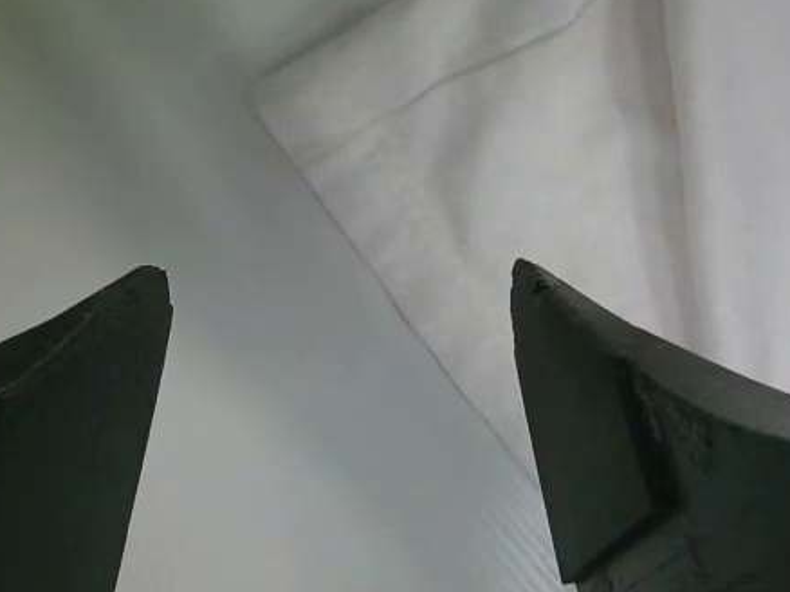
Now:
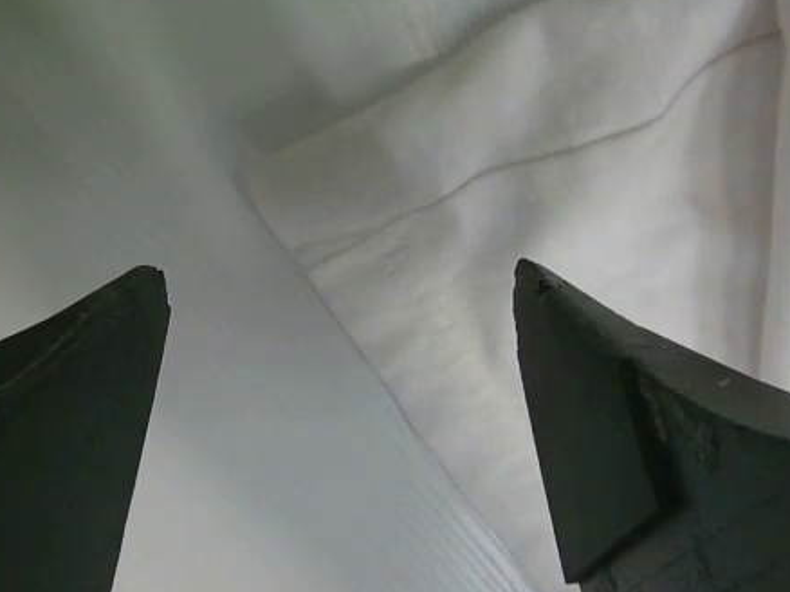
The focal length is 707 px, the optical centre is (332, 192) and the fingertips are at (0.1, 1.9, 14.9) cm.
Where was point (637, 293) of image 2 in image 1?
[582, 187]
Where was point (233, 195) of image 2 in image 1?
[241, 111]
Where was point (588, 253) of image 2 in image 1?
[533, 149]
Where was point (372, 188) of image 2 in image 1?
[352, 98]
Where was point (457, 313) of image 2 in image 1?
[431, 206]
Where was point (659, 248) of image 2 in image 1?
[594, 146]
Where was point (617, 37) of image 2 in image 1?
out of view
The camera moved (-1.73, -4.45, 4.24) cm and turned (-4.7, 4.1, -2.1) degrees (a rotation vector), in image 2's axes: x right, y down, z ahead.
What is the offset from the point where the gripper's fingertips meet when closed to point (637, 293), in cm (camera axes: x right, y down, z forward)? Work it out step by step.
Match in image 1: (582, 187)
Lens distortion: small
With the camera's turn undone = (582, 187) rotated by (4.7, -4.1, 2.1) degrees = (528, 138)
Parallax in y = 138 - 293 = -155 px
Pixels from centre = 138 - 192 = -54 px
Depth = (focal length * move down - pixels from centre * move ahead) / parallax = (707 * (-4.45) - (-54) * 4.24) / (-155) = (-3146.15 - (-228.96)) / (-155) = -2917.19 / (-155) = 18.8 cm
Right of the camera = (x - centre x) * depth / focal length = (637 - 332) * 18.8 / 707 = 8.1 cm
Down from the camera = (y - centre y) * depth / focal length = (293 - 192) * 18.8 / 707 = 2.7 cm
Offset = (right, down, depth) - fingertips = (8.1, 2.7, 18.8) - (0.1, 1.9, 14.9) = (8.0, 0.8, 3.9) cm
If I closed now, would that point be between the fingertips? no
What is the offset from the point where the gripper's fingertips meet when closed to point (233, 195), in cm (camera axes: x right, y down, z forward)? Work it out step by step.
Match in image 1: (241, 111)
Lens distortion: small
With the camera's turn undone = (241, 111) rotated by (4.7, -4.1, 2.1) degrees = (192, 46)
Parallax in y = 46 - 195 = -149 px
Pixels from centre = 46 - 192 = -146 px
Depth = (focal length * move down - pixels from centre * move ahead) / parallax = (707 * (-4.45) - (-146) * 4.24) / (-149) = (-3146.15 - (-619.04)) / (-149) = -2527.11 / (-149) = 17.0 cm
Right of the camera = (x - centre x) * depth / focal length = (233 - 332) * 17.0 / 707 = -2.4 cm
Down from the camera = (y - centre y) * depth / focal length = (195 - 192) * 17.0 / 707 = 0.1 cm
Offset = (right, down, depth) - fingertips = (-2.4, 0.1, 17.0) - (0.1, 1.9, 14.9) = (-2.5, -1.8, 2.1) cm
If I closed now, would that point be between the fingertips? no
